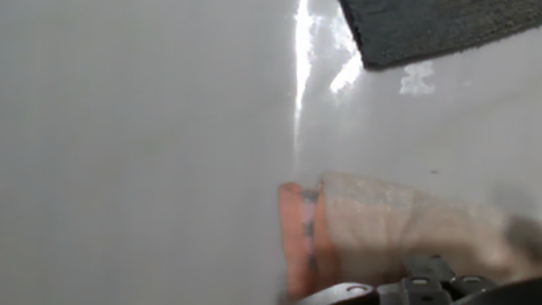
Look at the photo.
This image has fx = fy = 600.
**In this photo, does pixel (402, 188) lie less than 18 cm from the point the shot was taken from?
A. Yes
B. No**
B.

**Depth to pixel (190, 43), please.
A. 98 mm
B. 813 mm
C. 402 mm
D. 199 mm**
C.

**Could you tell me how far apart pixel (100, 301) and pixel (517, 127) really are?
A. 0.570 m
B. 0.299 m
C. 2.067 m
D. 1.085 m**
B.

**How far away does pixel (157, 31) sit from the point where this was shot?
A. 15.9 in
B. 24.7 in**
A.

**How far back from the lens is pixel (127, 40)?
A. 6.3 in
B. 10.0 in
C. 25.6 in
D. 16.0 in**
D.

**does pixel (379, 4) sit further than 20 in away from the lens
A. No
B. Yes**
A.

